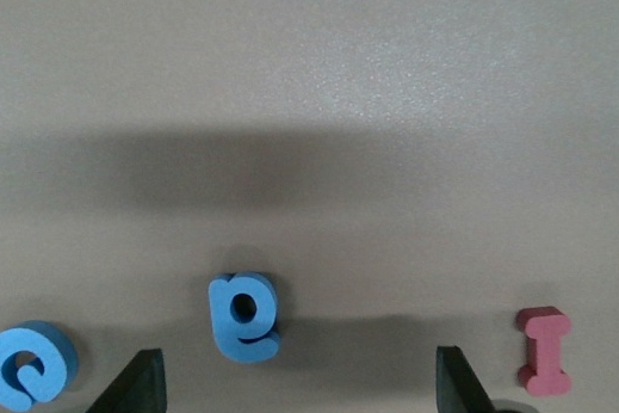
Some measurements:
Prompt: Could you tell me how long the blue letter @ x=242, y=299 is in the real world? Give it in cm. Digits only.
Response: 3.4

Prompt: In this picture, how far from the camera is the blue letter @ x=242, y=299? Give it in cm. Digits only.
Response: 17.2

Prompt: I'm curious how wide the blue letter @ x=242, y=299 is. Give it in cm. Digits only.
Response: 2.3

